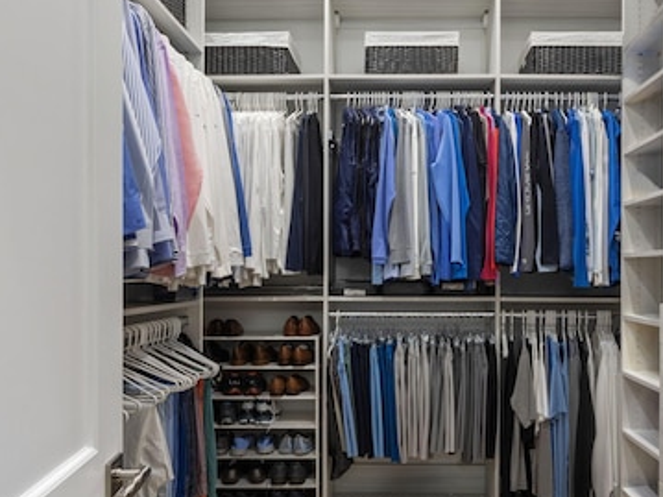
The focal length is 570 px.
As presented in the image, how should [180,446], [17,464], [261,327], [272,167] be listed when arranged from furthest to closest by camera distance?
1. [261,327]
2. [272,167]
3. [180,446]
4. [17,464]

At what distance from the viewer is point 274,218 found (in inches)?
99.5

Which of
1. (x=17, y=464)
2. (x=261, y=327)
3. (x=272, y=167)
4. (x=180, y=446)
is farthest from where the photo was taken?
(x=261, y=327)

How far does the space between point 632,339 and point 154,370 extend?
1.83 m

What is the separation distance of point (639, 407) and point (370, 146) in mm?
1587

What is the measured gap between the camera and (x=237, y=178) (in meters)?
2.28

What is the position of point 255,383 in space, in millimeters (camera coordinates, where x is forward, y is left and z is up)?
(2670, 340, -626)

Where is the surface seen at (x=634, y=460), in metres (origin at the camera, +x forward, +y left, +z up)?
(2.19, -1.25, -0.87)

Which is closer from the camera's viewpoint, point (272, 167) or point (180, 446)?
point (180, 446)

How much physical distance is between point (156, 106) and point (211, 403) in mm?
1300

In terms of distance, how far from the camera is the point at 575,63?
2559mm

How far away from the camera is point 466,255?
2410mm

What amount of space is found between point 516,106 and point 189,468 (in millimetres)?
2159

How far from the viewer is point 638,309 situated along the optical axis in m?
2.24

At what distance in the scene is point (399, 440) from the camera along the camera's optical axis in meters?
2.48

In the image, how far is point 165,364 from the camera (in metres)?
1.97

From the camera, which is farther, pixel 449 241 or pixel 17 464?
pixel 449 241

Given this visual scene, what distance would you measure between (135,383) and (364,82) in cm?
173

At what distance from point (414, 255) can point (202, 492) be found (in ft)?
4.07

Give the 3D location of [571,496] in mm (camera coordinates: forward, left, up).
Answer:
(2360, -1052, -1083)

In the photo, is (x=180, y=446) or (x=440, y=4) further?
(x=440, y=4)

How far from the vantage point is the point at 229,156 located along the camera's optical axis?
7.32ft

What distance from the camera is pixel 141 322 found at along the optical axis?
2.14 meters
